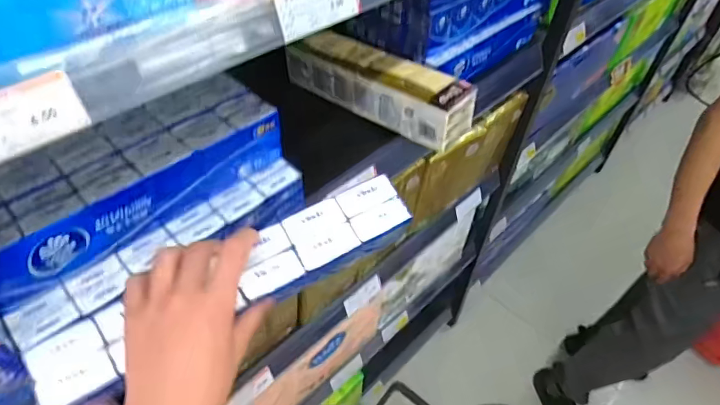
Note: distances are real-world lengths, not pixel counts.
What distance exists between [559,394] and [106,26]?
1.45 meters

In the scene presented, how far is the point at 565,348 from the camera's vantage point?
1.57 metres

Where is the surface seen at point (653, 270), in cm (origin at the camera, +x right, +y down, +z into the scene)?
(63.8, 14.7, 101.2)

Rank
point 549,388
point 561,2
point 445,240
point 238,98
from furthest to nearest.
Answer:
point 549,388 → point 445,240 → point 561,2 → point 238,98

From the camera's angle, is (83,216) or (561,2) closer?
(83,216)

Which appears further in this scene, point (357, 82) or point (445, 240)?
point (445, 240)

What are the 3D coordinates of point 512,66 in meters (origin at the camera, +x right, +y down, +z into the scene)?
(0.290, -0.257, 0.881)

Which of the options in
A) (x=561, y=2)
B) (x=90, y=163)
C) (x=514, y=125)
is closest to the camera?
(x=90, y=163)

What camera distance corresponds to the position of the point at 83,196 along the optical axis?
1.405 ft

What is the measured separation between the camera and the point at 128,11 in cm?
32.2

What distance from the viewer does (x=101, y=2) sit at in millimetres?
308

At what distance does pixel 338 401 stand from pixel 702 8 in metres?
2.06

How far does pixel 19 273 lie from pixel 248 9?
0.31 meters

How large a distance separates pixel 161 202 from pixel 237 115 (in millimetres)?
123

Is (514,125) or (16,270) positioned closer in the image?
(16,270)

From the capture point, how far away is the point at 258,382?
77.5cm

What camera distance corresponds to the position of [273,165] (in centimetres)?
56.1

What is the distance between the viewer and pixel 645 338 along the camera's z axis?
43.81 inches

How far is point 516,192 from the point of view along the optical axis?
4.666ft

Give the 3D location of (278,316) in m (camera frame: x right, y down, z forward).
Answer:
(-0.133, 0.184, 0.755)

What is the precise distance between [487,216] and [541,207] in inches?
22.09

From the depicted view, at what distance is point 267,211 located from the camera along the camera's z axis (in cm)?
54.5

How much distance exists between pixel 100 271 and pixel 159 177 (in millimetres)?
111
